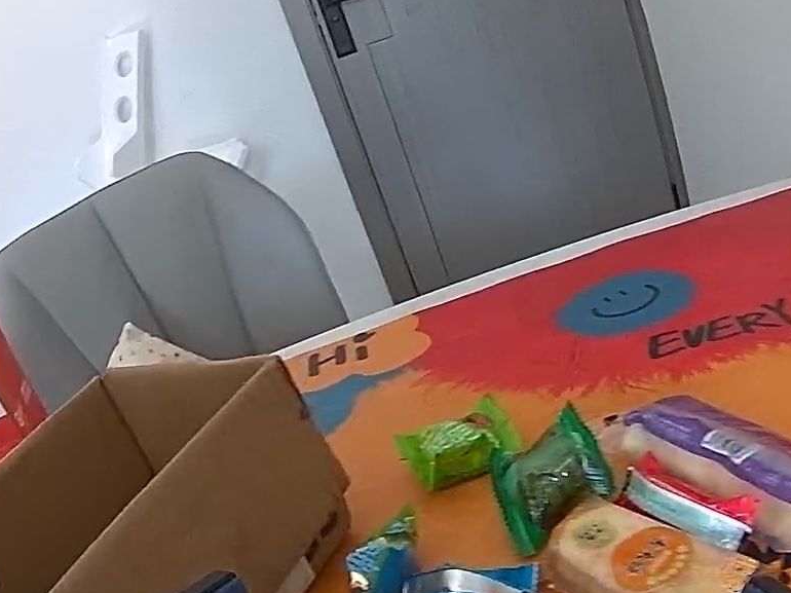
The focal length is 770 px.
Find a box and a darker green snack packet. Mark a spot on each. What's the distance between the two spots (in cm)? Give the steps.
Box: at (166, 476), depth ~ 27.6 cm
Darker green snack packet: at (537, 485), depth ~ 33.1 cm
Offset across the image ~ 14.5 cm
Depth offset = 33.1 - 27.6 = 5.5 cm
Straight-line distance = sqrt(offset across the image**2 + depth offset**2) = sqrt(14.5**2 + 5.5**2) = 15.5 cm
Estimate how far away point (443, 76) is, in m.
1.863
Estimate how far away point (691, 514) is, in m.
0.295
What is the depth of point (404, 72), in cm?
184.1
